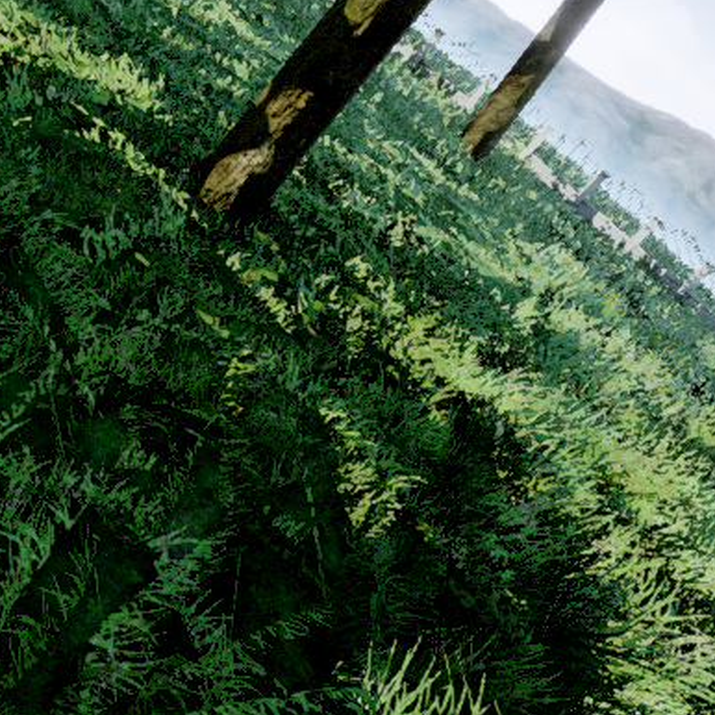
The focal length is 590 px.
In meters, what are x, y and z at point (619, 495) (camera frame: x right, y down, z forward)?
(2.85, 1.51, 7.28)

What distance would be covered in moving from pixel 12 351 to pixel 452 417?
429 cm

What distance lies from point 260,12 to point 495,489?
14.5 meters

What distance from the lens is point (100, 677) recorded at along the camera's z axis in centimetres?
256

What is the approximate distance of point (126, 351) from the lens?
3930 millimetres

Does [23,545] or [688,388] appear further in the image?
[688,388]

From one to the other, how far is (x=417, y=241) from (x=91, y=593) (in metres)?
8.25

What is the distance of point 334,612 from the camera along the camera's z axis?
3794 millimetres

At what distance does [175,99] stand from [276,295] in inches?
134

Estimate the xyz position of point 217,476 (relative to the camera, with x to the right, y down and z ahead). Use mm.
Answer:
(-944, 783, 3897)

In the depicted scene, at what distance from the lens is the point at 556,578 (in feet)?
18.0

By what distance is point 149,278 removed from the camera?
4.59 metres

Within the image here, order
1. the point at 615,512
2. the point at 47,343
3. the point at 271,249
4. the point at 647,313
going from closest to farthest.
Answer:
the point at 47,343 < the point at 271,249 < the point at 615,512 < the point at 647,313

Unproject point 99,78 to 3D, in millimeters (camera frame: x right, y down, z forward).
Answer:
(-3071, -3321, 6463)

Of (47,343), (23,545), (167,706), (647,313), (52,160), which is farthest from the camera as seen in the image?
(647,313)

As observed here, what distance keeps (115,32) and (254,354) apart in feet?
19.6

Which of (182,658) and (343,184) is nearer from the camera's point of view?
(182,658)

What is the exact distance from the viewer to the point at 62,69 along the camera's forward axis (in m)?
6.06

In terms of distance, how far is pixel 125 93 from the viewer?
671 cm

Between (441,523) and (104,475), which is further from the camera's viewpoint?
(441,523)

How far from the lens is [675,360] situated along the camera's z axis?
1695 centimetres

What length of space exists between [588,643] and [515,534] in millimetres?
916

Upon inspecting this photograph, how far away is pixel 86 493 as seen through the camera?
3.13 metres
